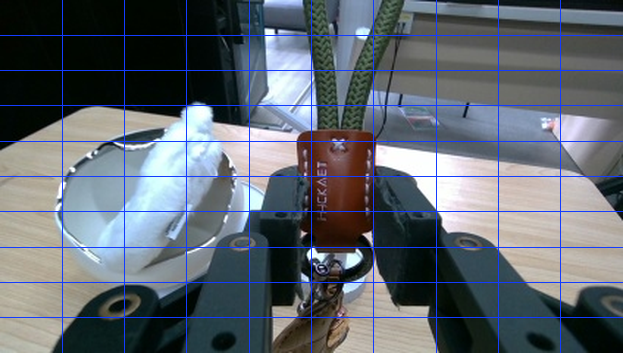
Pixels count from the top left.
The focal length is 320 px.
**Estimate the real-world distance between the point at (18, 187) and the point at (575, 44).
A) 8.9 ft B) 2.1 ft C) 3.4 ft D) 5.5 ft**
D

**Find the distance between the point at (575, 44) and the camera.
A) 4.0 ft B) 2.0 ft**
A

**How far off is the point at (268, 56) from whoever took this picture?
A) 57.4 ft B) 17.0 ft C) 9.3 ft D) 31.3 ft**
C

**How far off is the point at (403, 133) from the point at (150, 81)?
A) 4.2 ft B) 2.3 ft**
A

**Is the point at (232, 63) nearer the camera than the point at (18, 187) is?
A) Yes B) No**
B

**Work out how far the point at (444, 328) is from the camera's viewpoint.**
0.2 ft.

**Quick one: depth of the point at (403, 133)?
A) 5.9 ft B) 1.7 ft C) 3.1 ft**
A

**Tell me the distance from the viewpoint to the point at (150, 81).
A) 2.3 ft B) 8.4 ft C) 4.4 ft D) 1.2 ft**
C

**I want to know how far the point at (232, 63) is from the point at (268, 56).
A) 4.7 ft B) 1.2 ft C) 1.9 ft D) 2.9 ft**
A

